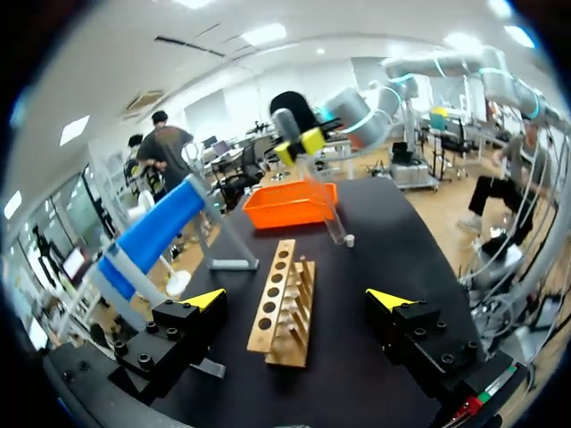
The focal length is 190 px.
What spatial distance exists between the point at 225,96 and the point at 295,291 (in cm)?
580.1

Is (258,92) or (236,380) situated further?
(258,92)

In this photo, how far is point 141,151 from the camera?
4.594 feet

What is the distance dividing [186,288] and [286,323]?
33.4 centimetres

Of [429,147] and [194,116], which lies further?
[194,116]

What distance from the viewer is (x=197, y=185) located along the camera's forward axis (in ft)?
1.189

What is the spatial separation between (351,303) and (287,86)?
5315 millimetres

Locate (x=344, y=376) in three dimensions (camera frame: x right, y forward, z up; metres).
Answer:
(0.079, 0.218, -0.241)

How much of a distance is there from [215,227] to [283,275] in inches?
91.85

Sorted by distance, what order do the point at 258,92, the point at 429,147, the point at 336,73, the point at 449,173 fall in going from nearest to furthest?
the point at 449,173, the point at 429,147, the point at 336,73, the point at 258,92

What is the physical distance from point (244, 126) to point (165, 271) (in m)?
4.462

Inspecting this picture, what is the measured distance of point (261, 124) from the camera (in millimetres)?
4249

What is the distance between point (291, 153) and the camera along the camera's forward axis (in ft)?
0.711

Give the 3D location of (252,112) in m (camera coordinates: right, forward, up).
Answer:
(-1.189, 4.558, 3.097)

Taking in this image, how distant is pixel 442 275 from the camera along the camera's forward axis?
1.009 ft

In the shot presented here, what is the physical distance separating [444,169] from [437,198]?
44.54 inches

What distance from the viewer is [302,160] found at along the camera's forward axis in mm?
217

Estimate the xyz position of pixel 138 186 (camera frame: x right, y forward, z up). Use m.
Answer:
(-1.886, 1.687, 0.444)

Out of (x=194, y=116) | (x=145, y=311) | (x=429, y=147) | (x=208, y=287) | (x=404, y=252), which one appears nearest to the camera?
(x=404, y=252)

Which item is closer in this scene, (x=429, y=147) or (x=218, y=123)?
(x=429, y=147)

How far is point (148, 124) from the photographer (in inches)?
140.73

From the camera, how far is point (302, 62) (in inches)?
142.45

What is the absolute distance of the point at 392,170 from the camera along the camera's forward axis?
2078 mm
